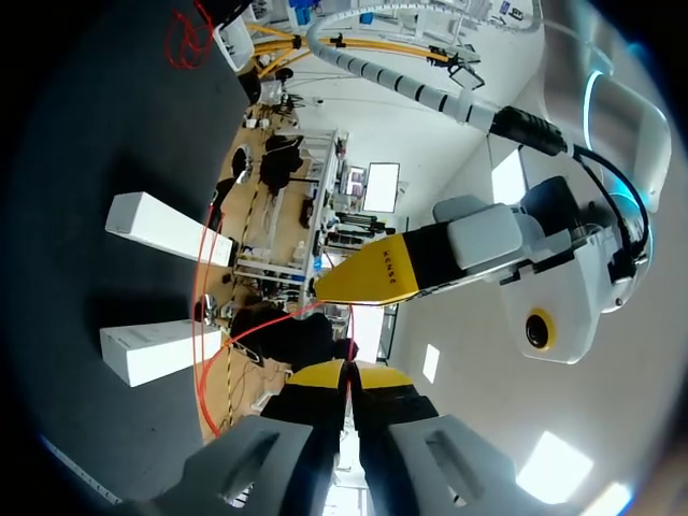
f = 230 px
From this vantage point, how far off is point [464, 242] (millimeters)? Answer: The camera is 84 mm from point [464, 242].
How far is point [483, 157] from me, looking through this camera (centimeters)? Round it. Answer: The depth is 248 cm.
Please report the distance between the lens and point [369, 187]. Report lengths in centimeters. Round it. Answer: 249 cm from the camera.
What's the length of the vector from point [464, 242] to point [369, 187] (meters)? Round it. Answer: About 2.56 m apart.
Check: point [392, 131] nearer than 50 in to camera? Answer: No.
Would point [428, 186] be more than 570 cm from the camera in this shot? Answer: No.
